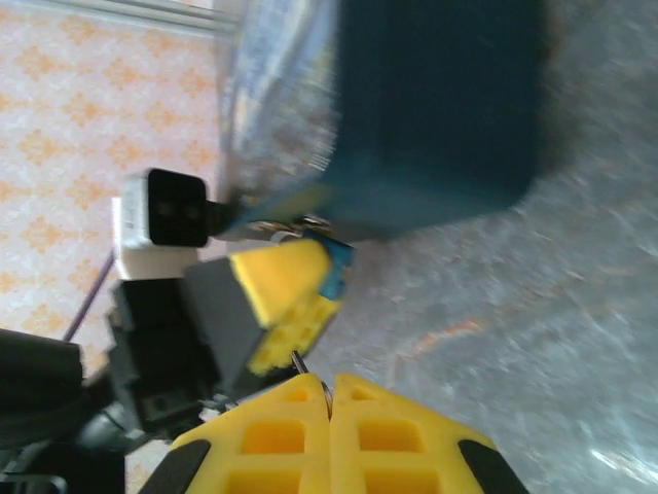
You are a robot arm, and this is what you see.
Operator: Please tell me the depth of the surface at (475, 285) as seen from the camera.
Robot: 17.7 cm
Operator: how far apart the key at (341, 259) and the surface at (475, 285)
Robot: 6.1 cm
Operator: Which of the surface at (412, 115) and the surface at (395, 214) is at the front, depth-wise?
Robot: The surface at (412, 115)
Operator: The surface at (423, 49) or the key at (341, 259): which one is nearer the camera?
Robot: The surface at (423, 49)
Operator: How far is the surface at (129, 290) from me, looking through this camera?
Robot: 18.0 cm
